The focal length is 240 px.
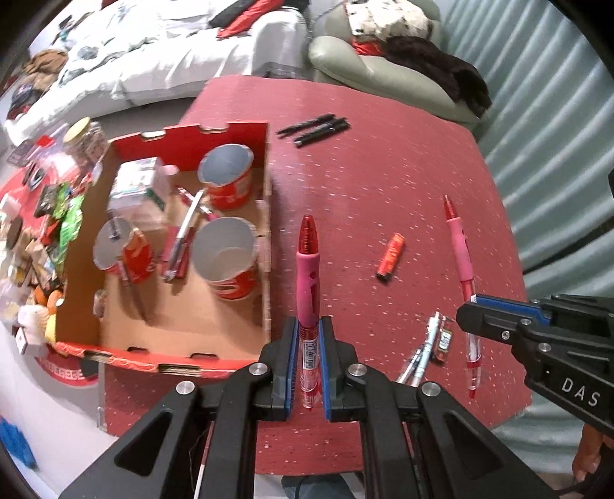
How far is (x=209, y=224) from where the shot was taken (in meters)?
0.216

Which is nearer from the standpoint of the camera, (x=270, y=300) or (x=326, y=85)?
(x=270, y=300)

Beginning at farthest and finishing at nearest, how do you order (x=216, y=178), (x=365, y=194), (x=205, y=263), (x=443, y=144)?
(x=443, y=144), (x=365, y=194), (x=216, y=178), (x=205, y=263)

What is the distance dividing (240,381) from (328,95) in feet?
1.843

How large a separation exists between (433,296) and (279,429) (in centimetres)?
27.3

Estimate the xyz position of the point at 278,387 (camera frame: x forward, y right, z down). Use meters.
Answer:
(0.068, -0.009, 0.042)

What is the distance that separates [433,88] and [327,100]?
0.663m

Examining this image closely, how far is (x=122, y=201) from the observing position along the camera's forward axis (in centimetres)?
21.7

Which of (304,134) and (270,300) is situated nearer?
(270,300)

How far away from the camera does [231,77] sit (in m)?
0.430

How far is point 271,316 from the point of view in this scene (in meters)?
0.272

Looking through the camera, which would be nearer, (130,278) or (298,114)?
(130,278)

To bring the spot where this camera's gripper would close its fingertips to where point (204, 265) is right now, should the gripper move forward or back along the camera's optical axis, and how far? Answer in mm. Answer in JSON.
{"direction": "forward", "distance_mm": 88}

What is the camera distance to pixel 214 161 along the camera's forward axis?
0.888 feet

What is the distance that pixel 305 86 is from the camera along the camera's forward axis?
0.445 metres

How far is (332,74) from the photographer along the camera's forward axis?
67.3cm

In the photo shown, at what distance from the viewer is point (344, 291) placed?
0.961 ft

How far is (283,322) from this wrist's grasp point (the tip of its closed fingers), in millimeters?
148

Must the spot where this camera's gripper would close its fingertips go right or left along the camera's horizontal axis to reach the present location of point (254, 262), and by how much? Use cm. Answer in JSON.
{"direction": "left", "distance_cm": 4.7}

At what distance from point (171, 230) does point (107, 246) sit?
0.319 feet

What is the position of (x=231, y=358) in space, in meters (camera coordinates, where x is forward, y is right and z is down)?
(0.243, -0.087, 0.115)

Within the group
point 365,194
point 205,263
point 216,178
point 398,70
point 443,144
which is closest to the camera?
point 205,263

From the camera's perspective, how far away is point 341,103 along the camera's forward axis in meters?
0.433

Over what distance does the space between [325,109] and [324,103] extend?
29 mm

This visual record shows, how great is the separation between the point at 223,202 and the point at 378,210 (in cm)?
22.6

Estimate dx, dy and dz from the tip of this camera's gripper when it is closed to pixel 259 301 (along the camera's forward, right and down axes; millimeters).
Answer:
(142, -56, 16)

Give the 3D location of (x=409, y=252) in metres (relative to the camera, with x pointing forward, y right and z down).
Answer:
(0.322, 0.151, -0.010)
